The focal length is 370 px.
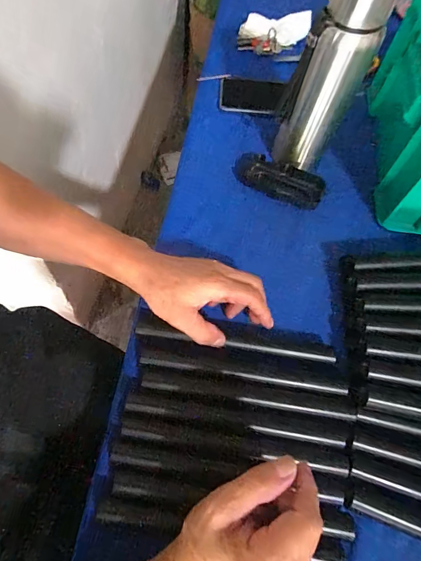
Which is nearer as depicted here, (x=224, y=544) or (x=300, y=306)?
(x=224, y=544)

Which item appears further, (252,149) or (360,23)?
(252,149)

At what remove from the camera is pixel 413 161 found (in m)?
0.478

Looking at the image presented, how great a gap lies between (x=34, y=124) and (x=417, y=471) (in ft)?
2.329

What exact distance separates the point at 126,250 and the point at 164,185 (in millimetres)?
1110

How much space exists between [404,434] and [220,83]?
569mm

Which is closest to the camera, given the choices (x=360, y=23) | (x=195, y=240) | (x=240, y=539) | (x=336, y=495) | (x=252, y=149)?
(x=240, y=539)

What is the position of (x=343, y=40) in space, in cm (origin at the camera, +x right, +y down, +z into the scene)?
(13.2, -24.5, 40.9)

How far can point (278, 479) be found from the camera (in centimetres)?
25.4

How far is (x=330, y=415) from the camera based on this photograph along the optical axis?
0.384 metres

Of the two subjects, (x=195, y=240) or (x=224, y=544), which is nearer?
(x=224, y=544)

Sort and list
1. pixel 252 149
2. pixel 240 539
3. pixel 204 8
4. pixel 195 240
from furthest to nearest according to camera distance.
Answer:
pixel 204 8 → pixel 252 149 → pixel 195 240 → pixel 240 539

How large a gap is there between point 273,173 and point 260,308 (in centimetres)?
24.1

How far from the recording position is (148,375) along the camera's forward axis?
38.1 centimetres

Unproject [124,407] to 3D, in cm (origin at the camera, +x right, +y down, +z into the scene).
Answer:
(-8.9, 13.1, 36.2)

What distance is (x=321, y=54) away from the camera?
1.411ft

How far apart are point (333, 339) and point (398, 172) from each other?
0.234 metres

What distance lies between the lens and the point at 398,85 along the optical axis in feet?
1.809

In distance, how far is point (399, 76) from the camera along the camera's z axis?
1.793 ft

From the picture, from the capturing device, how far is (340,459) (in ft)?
1.199

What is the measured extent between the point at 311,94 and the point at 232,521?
457mm

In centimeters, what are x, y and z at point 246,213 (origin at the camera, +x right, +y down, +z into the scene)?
(4.6, -9.2, 52.5)

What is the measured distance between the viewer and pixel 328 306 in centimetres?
44.1
